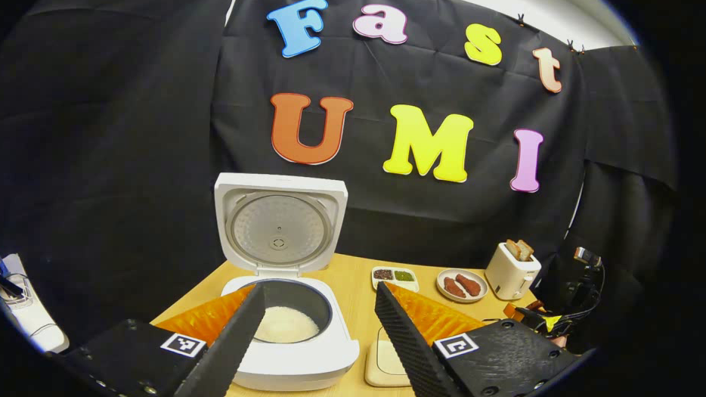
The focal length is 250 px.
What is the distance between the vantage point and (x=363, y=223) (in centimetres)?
90.3

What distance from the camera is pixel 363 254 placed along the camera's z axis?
3.081 feet

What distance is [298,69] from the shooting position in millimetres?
757

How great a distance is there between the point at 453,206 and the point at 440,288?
1.188 ft

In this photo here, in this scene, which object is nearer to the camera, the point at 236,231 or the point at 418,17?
the point at 236,231

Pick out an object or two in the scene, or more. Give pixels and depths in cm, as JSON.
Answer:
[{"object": "white rice cooker", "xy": [292, 353], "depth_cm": 25.9}, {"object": "shallow beige rice container", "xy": [385, 361], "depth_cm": 36.5}]

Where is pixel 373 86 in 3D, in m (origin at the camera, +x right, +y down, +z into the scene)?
(0.080, -0.451, 0.777)

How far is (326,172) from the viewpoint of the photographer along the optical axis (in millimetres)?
859

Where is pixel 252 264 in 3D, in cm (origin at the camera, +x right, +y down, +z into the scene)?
(-20.2, 15.7, 44.7)

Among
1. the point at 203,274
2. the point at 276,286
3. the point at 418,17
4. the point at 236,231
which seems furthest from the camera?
the point at 203,274

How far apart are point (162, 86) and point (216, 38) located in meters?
0.34

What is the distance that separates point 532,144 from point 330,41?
90.2 cm

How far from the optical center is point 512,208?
85.1cm

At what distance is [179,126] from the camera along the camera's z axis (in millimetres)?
645

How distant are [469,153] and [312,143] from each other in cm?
58.5

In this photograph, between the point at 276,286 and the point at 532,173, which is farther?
the point at 532,173

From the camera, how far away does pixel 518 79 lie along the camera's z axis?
0.67m

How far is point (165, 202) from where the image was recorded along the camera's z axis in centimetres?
65.8
